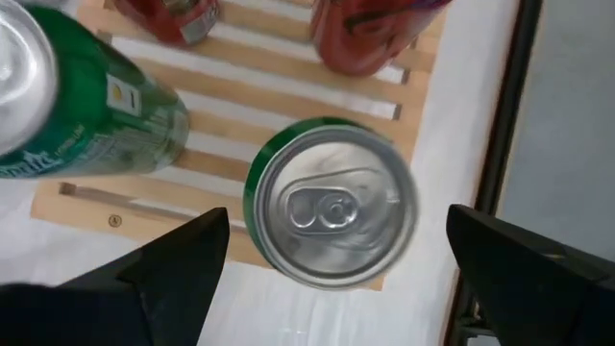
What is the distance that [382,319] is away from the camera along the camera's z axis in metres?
0.401

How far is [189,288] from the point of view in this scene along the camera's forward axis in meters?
0.079

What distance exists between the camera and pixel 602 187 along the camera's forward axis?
1.475ft

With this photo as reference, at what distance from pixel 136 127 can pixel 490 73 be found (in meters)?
0.438

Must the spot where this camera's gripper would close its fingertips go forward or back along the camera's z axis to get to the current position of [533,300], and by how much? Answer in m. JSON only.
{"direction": "back", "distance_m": 0.038}

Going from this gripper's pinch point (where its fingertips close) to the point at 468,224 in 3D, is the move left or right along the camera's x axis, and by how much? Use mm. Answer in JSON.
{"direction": "right", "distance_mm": 39}

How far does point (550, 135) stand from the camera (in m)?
0.437

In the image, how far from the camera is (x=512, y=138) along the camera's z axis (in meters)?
0.401

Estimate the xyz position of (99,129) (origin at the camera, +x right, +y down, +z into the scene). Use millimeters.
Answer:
(-76, -17, 113)

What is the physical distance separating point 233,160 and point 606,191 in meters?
0.541

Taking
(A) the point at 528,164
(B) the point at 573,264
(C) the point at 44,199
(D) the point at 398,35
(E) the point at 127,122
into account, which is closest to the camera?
(B) the point at 573,264

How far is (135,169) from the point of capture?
0.167 metres

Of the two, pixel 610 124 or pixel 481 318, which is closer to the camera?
pixel 481 318

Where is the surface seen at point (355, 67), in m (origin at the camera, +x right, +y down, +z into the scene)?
(0.031, -0.070, 0.205)

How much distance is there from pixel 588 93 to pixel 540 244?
0.526 metres

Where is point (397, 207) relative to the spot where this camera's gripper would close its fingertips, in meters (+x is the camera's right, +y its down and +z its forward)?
(0.022, -0.007, 0.003)

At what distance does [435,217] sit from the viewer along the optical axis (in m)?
0.404

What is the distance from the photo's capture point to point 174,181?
0.735 ft

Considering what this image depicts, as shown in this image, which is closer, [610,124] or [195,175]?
[195,175]

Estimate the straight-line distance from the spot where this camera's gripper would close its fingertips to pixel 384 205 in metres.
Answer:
0.019

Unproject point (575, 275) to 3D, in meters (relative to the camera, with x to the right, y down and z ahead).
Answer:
(0.055, 0.021, 0.063)

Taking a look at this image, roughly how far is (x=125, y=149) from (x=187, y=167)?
0.088m

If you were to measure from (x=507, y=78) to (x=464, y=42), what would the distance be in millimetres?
74

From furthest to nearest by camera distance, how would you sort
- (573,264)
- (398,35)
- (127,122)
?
(398,35)
(127,122)
(573,264)

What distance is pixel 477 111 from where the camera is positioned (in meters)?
0.411

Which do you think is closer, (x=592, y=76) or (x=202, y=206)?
(x=202, y=206)

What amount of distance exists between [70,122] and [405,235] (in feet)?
0.397
